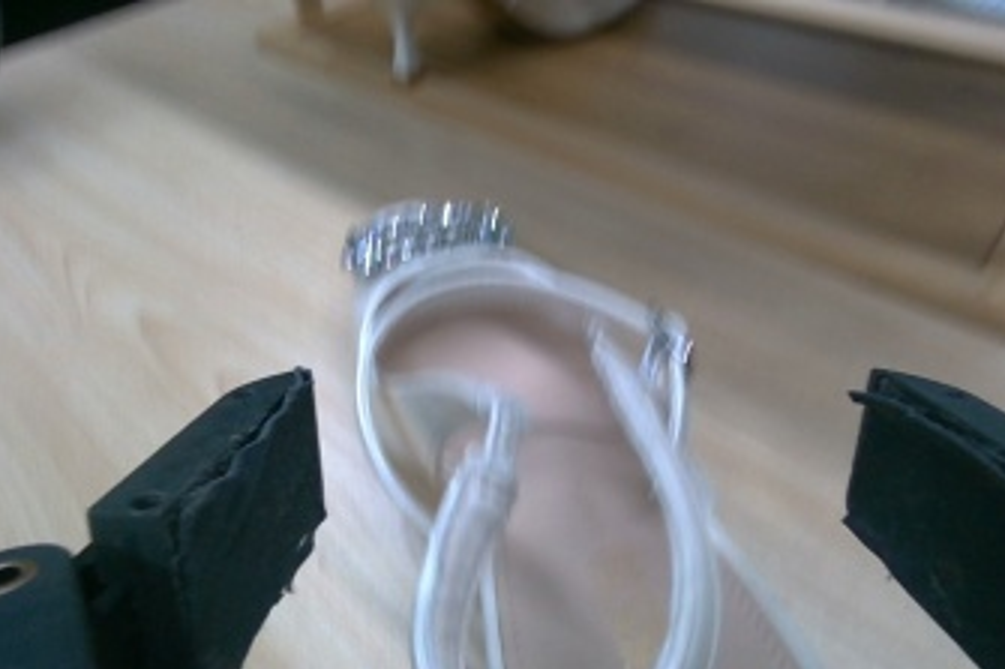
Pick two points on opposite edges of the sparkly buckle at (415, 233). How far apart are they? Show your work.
True span ≈ 7.3 cm
Edge pixels: (343, 250), (503, 213)
Span in pixels = sqrt((503 - 343)^2 + (250 - 213)^2) = 164 px
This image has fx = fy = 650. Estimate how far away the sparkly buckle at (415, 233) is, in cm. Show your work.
Distance from the camera = focal length * true span / span in pixels = 650 * 7.3 / 164 = 28.9 cm
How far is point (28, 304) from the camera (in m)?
0.274
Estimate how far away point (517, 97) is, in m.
0.357
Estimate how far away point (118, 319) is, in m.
0.263
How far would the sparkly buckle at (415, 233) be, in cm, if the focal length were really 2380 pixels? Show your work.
Distance from the camera = focal length * true span / span in pixels = 2380 * 7.3 / 164 = 105.9 cm
